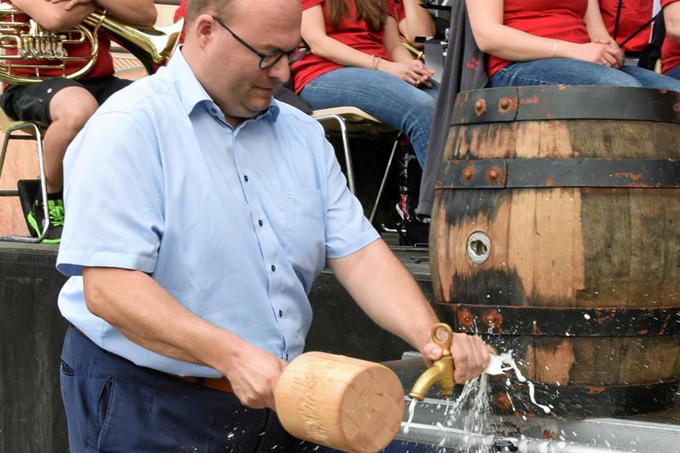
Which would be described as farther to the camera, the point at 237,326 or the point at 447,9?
the point at 447,9

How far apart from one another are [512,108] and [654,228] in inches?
15.5

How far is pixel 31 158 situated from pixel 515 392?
7.52m

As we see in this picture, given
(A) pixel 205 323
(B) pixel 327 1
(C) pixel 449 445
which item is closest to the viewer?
(A) pixel 205 323

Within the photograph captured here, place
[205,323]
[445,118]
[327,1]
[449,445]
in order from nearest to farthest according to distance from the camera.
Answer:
[205,323] → [449,445] → [445,118] → [327,1]

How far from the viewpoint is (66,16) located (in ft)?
15.9

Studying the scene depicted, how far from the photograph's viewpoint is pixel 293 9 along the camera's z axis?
7.22ft

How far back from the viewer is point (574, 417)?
2.25 meters

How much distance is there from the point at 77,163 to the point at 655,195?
46.4 inches

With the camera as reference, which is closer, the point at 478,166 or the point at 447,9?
the point at 478,166

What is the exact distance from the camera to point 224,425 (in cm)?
232

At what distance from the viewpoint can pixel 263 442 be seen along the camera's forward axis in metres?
2.37

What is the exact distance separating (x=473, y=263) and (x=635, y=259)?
1.13 ft

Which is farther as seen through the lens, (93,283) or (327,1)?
(327,1)

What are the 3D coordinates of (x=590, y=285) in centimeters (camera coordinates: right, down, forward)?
(51, 12, 222)

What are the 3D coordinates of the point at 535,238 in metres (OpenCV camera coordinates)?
(0.41, 0.03, 2.25)

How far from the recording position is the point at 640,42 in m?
5.14

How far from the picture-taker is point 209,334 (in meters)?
1.91

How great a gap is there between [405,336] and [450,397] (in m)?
0.22

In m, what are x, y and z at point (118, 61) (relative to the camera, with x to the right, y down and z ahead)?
(-2.00, -1.49, 9.95)

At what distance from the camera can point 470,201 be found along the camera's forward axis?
2.37m

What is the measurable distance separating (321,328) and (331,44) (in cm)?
136

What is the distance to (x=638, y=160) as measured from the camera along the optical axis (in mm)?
2265
